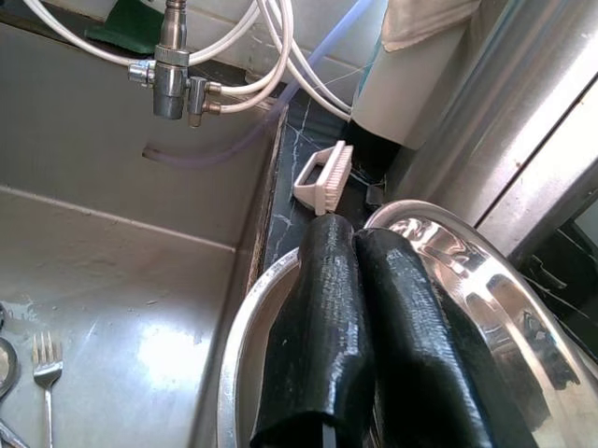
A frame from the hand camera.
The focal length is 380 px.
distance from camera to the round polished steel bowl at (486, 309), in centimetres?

20

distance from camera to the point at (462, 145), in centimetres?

23

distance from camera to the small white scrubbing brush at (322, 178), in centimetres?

26

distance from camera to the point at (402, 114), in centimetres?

31

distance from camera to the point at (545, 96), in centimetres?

20

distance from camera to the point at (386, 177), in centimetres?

32

